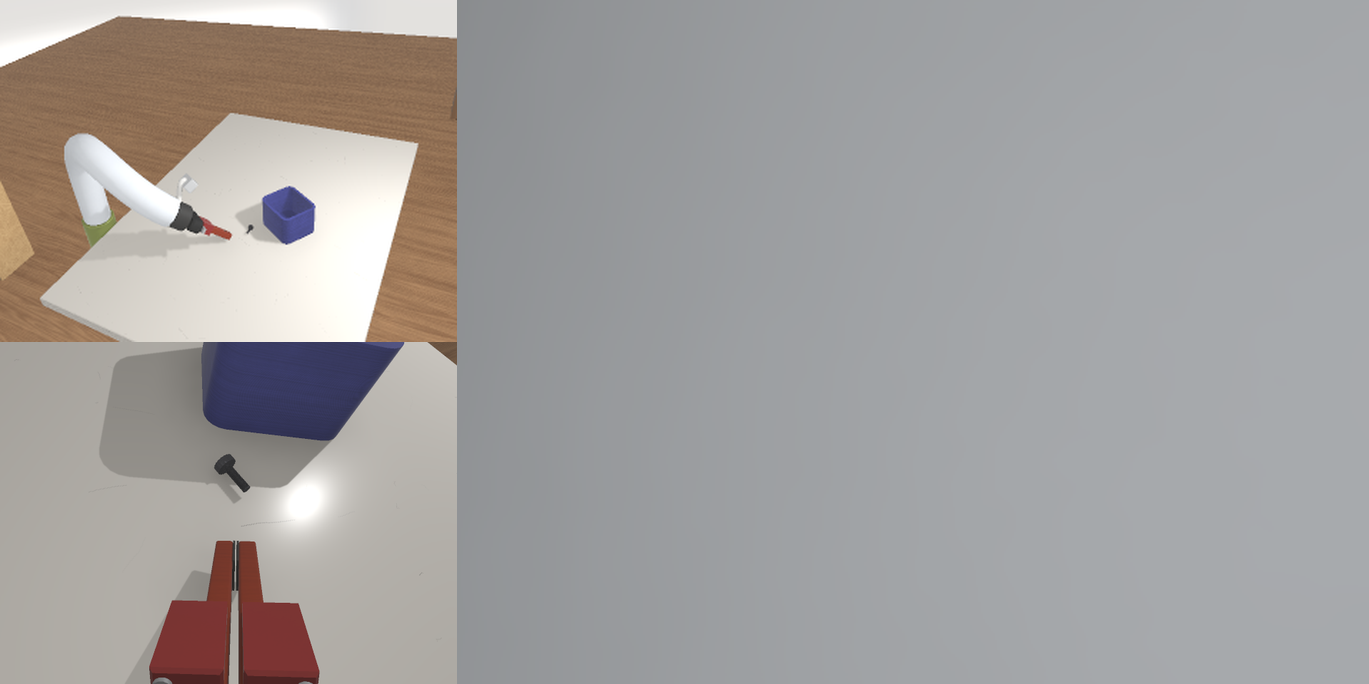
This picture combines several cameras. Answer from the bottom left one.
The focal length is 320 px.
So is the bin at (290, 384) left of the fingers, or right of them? Right, as far as I can tell.
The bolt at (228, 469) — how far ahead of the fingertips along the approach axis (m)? Estimated 0.047 m.
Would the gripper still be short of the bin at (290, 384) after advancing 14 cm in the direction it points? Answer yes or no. No
